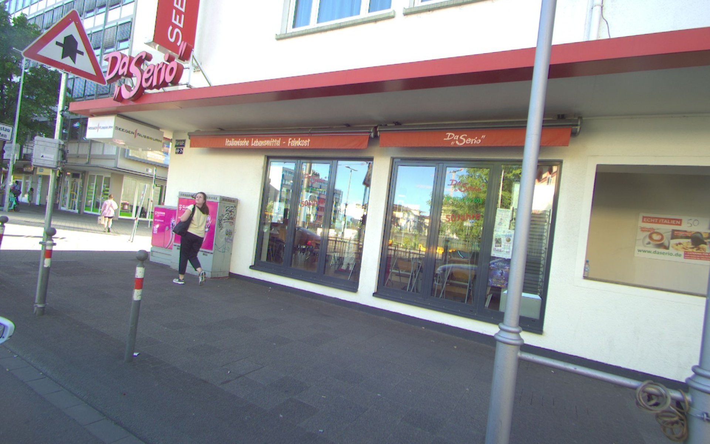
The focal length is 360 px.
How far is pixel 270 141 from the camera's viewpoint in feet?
24.0

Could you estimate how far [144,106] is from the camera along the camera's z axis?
7.42 m

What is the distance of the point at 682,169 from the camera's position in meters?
4.64

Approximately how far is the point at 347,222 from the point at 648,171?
45.8 feet

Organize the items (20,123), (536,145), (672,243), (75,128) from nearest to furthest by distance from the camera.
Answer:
(536,145)
(672,243)
(20,123)
(75,128)

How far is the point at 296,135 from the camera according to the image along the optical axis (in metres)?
7.02

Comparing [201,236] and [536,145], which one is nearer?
[536,145]

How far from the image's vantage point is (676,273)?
19.7 feet

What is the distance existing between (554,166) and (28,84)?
97.6 feet

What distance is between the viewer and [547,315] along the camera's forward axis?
16.7ft

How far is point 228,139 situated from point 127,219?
861 inches

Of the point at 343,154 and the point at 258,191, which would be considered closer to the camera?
the point at 343,154

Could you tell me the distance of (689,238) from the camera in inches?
234

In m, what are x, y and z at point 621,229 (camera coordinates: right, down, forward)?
(4.66, -0.04, 6.43)

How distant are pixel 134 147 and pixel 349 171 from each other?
7.80 m

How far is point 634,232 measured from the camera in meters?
6.34

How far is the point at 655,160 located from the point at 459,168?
8.17ft

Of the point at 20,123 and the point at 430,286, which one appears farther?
the point at 20,123

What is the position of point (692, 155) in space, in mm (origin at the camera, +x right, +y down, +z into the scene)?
(4100, -892, 4463)

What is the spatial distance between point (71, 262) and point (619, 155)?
1019 cm

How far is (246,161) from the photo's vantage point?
8.17 metres

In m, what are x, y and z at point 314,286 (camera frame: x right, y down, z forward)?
(-0.82, 1.02, 7.08)

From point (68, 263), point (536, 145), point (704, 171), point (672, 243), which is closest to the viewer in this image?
point (536, 145)
